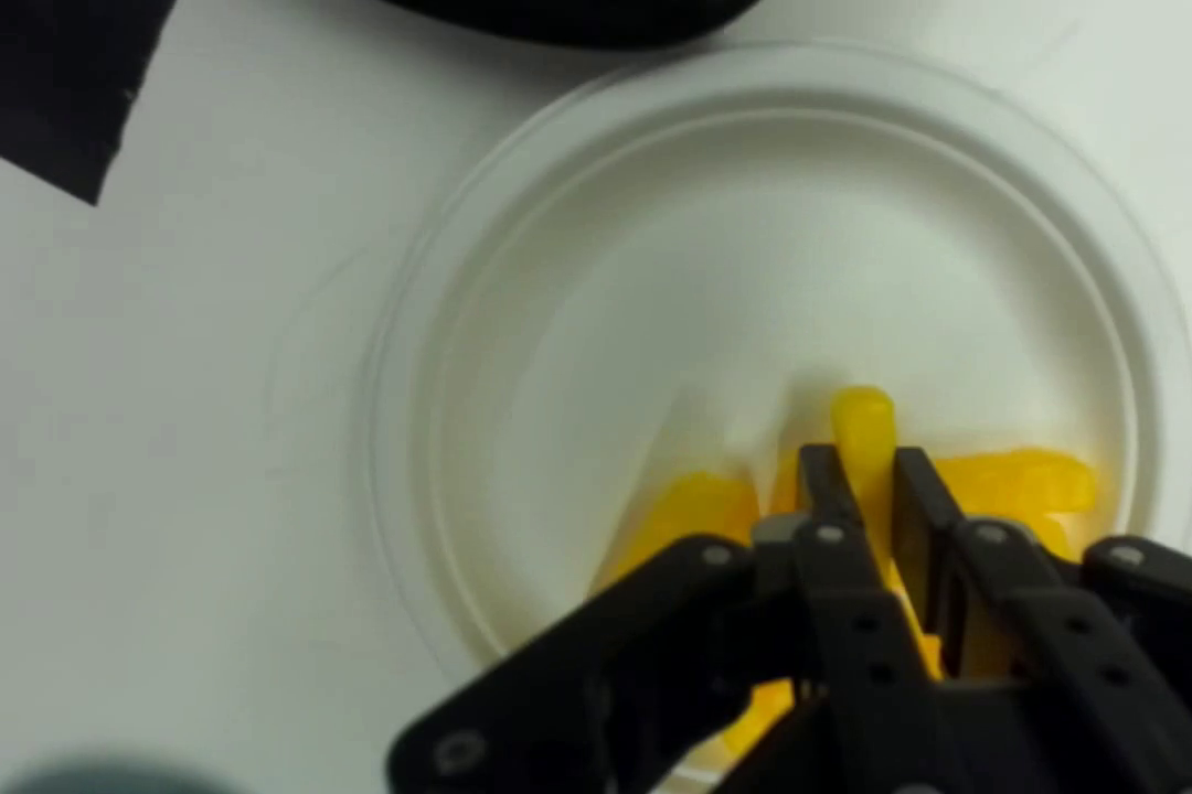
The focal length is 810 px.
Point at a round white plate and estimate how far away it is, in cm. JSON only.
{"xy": [777, 224], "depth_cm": 17.5}
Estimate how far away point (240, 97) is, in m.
0.17
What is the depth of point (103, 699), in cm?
20.5
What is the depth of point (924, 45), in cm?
16.7
